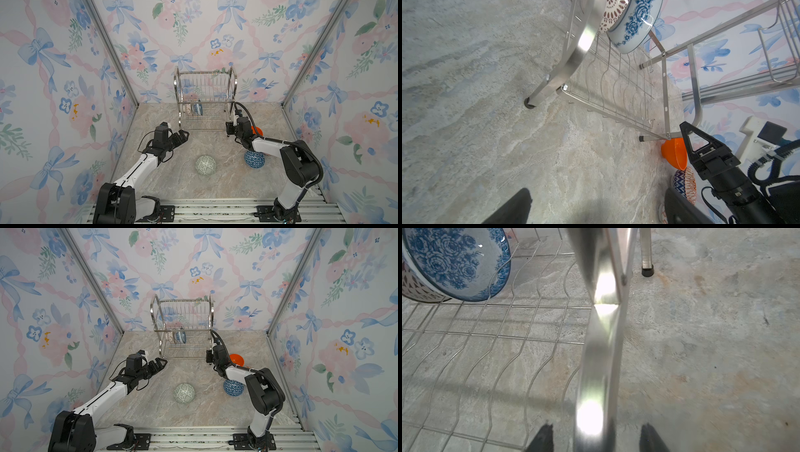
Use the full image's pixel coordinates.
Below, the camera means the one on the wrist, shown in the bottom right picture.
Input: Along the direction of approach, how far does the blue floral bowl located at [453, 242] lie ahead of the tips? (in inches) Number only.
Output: 8
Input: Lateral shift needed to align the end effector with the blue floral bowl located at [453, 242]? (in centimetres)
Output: left 17
